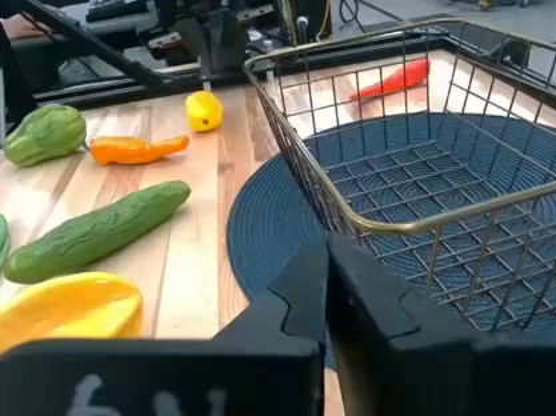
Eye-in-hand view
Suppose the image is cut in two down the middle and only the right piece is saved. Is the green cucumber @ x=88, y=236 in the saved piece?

no

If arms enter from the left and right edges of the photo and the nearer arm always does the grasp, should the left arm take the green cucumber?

yes

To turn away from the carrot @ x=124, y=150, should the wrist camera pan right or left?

right

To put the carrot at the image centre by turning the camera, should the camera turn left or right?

left

